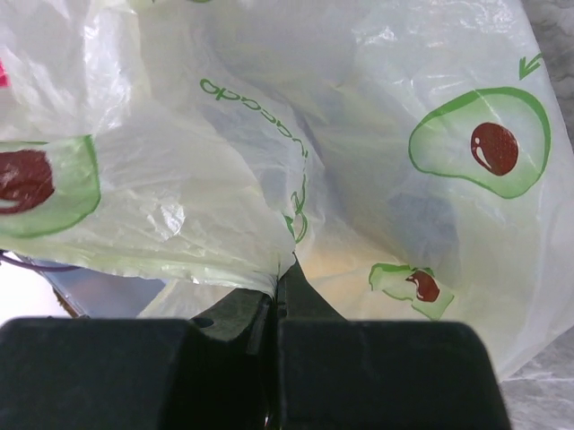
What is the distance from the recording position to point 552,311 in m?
0.162

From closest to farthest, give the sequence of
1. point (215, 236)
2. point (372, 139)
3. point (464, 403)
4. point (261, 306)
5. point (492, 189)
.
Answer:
point (464, 403) < point (261, 306) < point (215, 236) < point (492, 189) < point (372, 139)

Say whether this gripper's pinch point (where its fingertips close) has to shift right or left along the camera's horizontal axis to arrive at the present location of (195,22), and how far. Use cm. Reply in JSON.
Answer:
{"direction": "left", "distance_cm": 4.4}

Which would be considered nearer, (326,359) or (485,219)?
(326,359)

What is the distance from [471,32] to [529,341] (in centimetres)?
14.8

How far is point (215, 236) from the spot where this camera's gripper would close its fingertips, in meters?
0.038

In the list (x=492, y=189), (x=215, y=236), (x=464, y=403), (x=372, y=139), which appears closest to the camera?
(x=464, y=403)

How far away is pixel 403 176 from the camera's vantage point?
0.626 feet

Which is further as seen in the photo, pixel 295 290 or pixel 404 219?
pixel 404 219

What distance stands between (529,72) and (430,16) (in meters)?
0.050

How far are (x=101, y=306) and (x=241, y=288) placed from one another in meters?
0.810

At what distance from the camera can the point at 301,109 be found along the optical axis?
0.645 ft

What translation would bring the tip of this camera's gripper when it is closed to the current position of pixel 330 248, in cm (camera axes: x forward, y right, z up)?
(6.6, 2.8, -0.3)

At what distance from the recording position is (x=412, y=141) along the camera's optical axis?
0.180 metres

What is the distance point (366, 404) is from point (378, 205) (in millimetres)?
181

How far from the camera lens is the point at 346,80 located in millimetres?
186

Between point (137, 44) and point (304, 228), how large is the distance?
0.122 m

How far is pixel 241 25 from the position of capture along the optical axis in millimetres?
184

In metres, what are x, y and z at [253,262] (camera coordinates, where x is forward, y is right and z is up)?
(0.117, -0.013, -0.016)

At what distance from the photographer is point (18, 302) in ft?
4.318

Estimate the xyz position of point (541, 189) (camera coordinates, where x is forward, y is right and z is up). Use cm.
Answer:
(15.1, 10.7, 1.0)

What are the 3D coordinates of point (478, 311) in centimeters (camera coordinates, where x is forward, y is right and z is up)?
(18.8, 9.9, -5.3)

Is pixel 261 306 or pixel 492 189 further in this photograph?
pixel 492 189

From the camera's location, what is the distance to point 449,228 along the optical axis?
0.623 ft

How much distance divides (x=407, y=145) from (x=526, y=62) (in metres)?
0.060

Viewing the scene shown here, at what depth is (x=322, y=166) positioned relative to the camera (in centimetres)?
20.3

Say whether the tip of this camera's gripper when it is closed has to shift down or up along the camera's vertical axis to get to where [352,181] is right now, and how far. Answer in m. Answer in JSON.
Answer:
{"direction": "up", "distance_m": 0.037}
